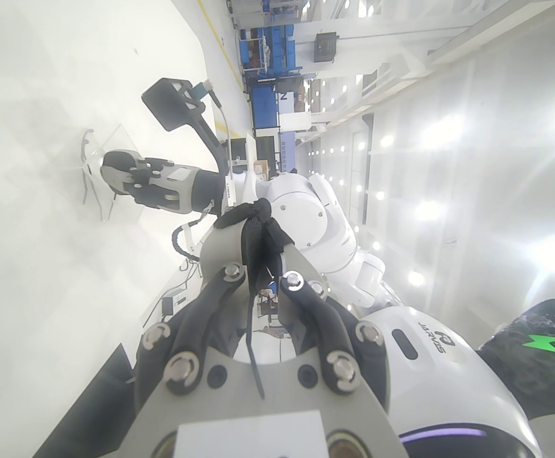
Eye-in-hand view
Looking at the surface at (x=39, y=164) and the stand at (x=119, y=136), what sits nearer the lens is the surface at (x=39, y=164).
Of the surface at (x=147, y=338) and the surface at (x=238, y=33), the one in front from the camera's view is the surface at (x=147, y=338).
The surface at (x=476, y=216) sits 3.8 m from the camera.
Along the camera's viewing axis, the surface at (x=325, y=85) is 6.2 m out.
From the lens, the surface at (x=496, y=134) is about 3.4 m away.
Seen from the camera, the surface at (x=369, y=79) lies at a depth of 5.3 m.
